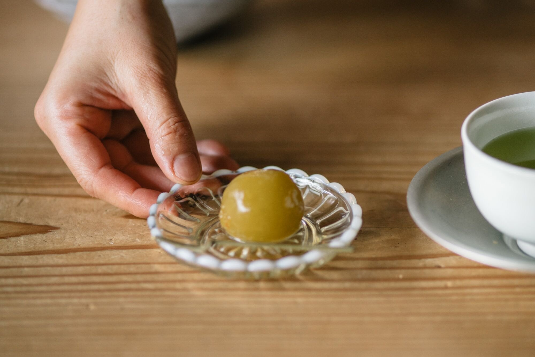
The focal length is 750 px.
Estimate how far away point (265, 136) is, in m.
0.574
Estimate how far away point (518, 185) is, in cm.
36.5
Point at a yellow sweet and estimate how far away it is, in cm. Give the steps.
Location: (261, 206)
Edge pixels: (219, 211), (301, 201)
Size in pixels = √((301 − 219)² + (211 − 201)²) = 83 px
Real size ≈ 4.6 cm
Depth = focal length × real size / size in pixels = 750 × 4.6 / 83 = 41.6 cm
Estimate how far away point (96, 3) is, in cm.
52.9
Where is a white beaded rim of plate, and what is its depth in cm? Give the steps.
Location: (260, 263)
Edge pixels: (153, 237), (361, 224)
Size in pixels = √((361 − 153)² + (237 − 224)²) = 208 px
Real size ≈ 10.6 cm
Depth = focal length × real size / size in pixels = 750 × 10.6 / 208 = 38.2 cm
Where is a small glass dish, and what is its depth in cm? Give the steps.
Location: (254, 260)
Edge pixels: (149, 228), (360, 227)
Size in pixels = √((360 − 149)² + (228 − 227)²) = 211 px
Real size ≈ 11.8 cm
Depth = focal length × real size / size in pixels = 750 × 11.8 / 211 = 41.9 cm
